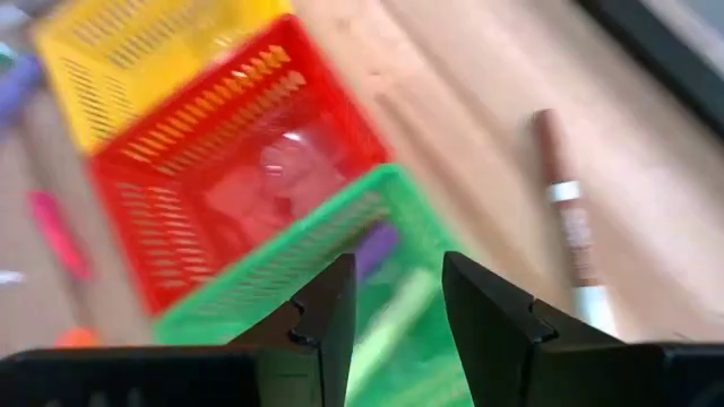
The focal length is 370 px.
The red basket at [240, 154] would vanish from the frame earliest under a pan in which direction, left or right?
right

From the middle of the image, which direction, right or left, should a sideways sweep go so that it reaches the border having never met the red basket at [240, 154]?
right

